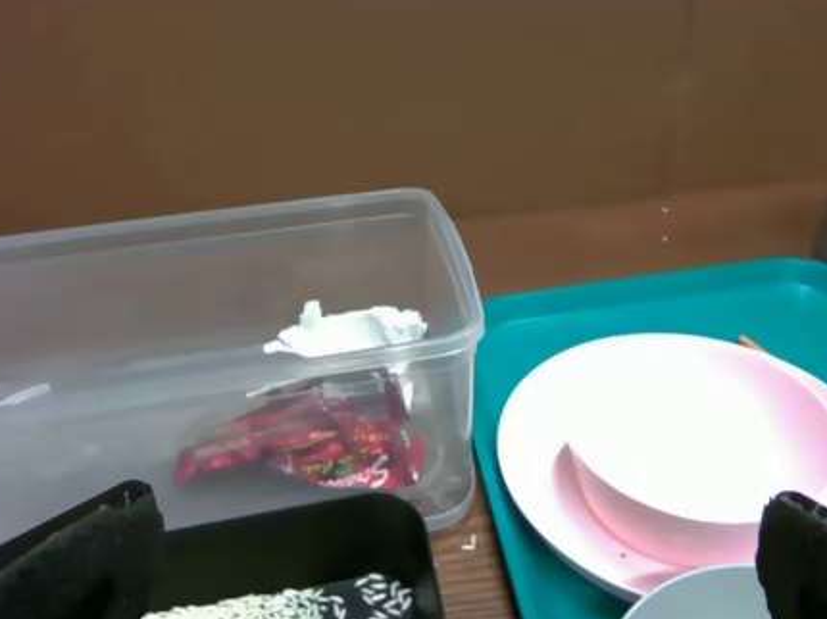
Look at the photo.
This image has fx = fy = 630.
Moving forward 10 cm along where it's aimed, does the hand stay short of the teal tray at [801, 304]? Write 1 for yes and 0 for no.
1

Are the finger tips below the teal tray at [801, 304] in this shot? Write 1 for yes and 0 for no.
1.

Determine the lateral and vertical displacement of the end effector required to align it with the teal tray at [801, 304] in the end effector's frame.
Go 0.243 m to the right and 0.131 m down.

